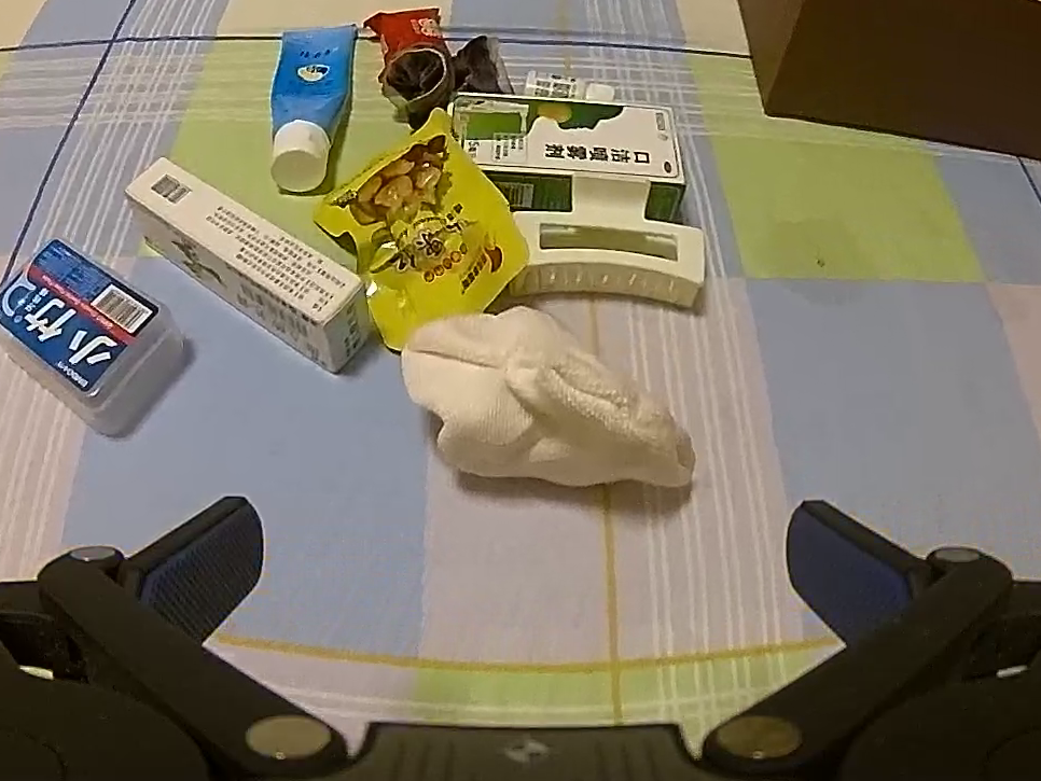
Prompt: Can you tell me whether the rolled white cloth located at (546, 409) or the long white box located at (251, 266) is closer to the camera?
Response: The rolled white cloth.

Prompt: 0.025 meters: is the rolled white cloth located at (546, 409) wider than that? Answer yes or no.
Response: Yes.

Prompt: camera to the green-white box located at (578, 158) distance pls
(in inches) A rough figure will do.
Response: 15 inches.

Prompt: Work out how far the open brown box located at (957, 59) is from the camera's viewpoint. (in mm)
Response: 392 millimeters.

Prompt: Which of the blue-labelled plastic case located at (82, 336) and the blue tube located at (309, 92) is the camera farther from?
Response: The blue tube.

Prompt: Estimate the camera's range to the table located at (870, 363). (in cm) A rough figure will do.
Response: 36 centimeters.

